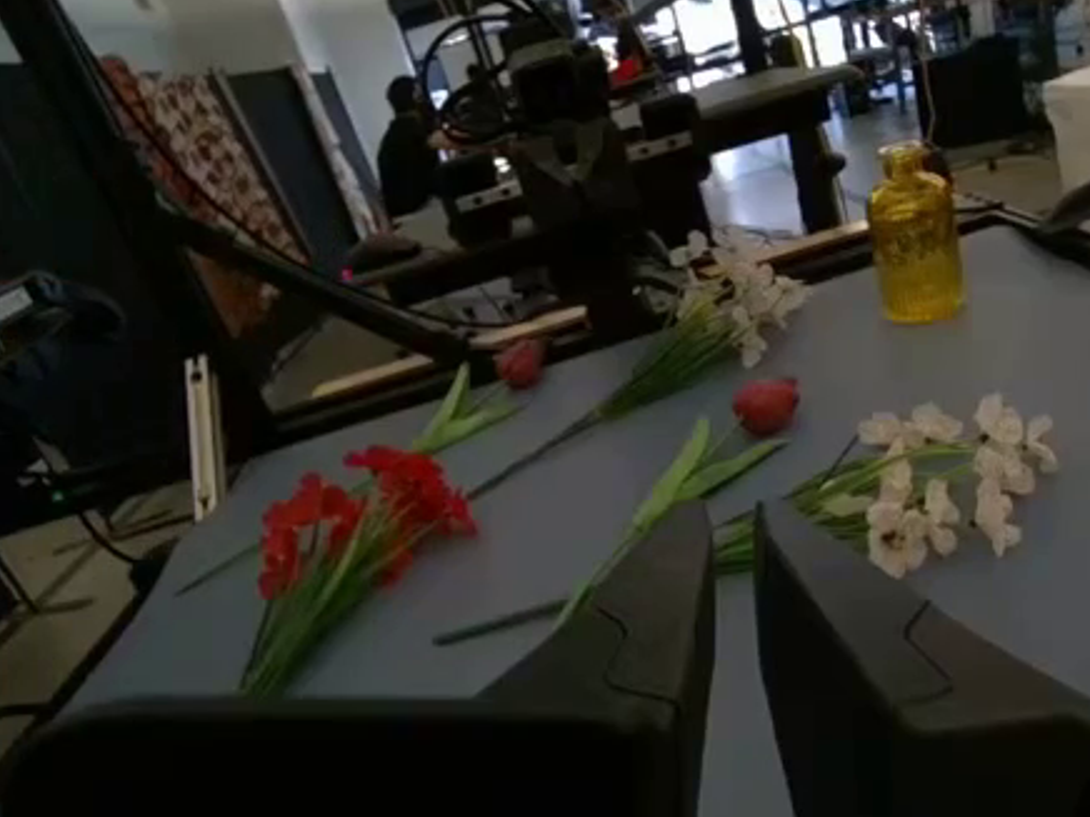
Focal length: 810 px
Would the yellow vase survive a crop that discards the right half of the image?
no
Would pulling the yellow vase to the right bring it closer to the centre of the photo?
no
